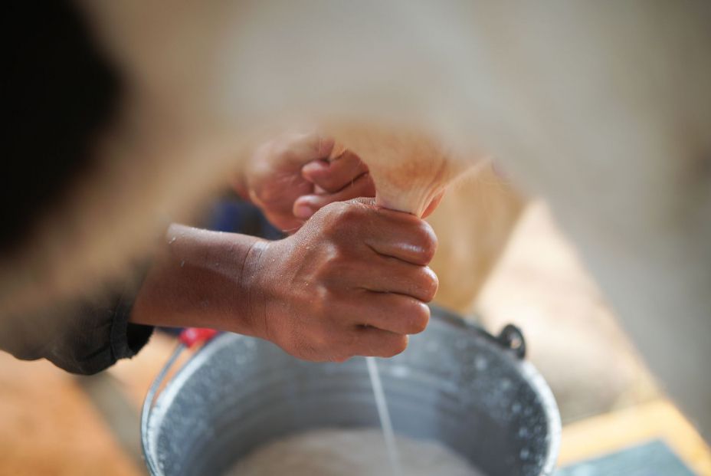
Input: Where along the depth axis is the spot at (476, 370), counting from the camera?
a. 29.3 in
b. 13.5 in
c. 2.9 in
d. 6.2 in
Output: a
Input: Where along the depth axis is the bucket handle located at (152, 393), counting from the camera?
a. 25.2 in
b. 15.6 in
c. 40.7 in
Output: a
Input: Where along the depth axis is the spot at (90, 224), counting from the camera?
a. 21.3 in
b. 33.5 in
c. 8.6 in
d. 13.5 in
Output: d
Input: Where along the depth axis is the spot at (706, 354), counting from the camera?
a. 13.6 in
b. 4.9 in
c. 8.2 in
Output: a
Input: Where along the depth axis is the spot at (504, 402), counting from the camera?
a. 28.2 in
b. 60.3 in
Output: a
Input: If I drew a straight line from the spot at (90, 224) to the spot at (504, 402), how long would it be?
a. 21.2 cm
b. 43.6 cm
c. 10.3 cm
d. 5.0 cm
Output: b
